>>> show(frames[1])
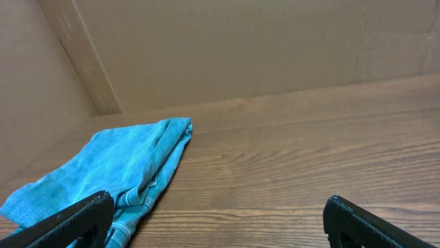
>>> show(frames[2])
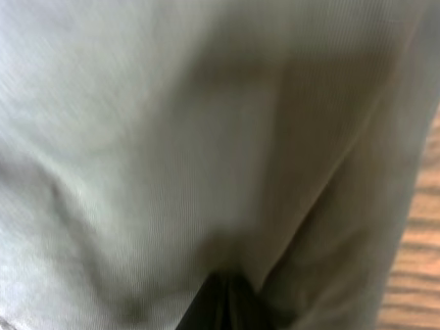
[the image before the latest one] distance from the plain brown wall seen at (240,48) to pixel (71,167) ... 44.2cm
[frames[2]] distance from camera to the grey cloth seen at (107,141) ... 9.5cm
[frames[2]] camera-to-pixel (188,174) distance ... 9.2cm
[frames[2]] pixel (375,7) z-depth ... 8.3cm
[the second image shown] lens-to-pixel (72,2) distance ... 9.3cm
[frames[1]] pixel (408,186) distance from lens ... 27.9cm
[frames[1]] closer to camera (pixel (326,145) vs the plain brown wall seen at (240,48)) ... pixel (326,145)
